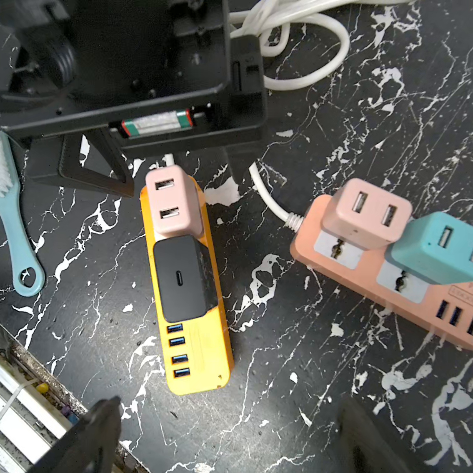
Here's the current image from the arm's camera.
Input: Which side of the teal plug at (444,247) do I nudge, left or right, so it ends up closer to the middle of the image? Answer in JSON.
Output: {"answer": "right"}
Input: Going from the bottom of the image toward the top, which do you get to later: the pink plug at (174,203) or the black plug at (180,277)? Answer in JSON.
Output: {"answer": "the pink plug"}
Input: Which direction, right or left, is a sideways-moving arm going if it passes over the pink plug at (174,203) before the teal plug at (444,247)? Answer in JSON.
Output: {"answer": "right"}
Input: Rotating the picture 90 degrees counterclockwise, which would sit farther left, the orange strip or the teal plug at (444,247)? Answer in JSON.
Output: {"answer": "the teal plug"}
Input: If you slide a sheet of paper up over the printed photo from its bottom edge, which of the orange strip or the teal plug at (444,247) gets hidden first? Answer in JSON.
Output: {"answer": "the orange strip"}
